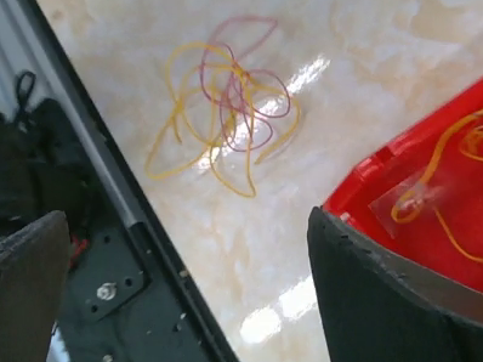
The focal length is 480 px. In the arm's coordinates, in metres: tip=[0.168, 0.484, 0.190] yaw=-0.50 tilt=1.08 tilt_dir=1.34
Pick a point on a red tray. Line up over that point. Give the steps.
Red tray: at (481, 199)
Spot straight below the gripper: (320, 224)
Gap right in the image ~ 0.096 m
Gap up in the image ~ 0.015 m
Image right, in the arm's axes = (cos(yaw), sin(yaw)) = (cos(-0.50), sin(-0.50)) = (0.878, -0.479)
Image up, in the arm's axes = (-sin(yaw), cos(yaw)) = (0.479, 0.878)
Move = gap right * image right + gap up * image up = 0.096 * (0.878, -0.479) + 0.015 * (0.479, 0.878) = (0.091, -0.033) m
Target = tip + move = (0.168, 0.484) + (0.091, -0.033) = (0.259, 0.451) m
Distance to move = sqrt(0.091**2 + (-0.033)**2) = 0.097 m
Lined up before the move (within 0.02 m)? 0.097 >= 0.02, so no
